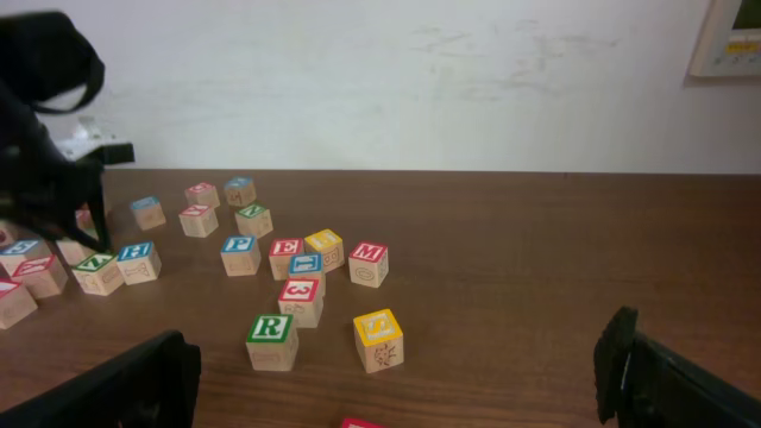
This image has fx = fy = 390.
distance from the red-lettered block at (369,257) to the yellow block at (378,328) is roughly 0.094 m
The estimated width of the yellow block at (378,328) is 0.030 m.
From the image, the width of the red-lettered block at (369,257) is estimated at 0.039 m.
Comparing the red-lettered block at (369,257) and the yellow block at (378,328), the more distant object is the red-lettered block.
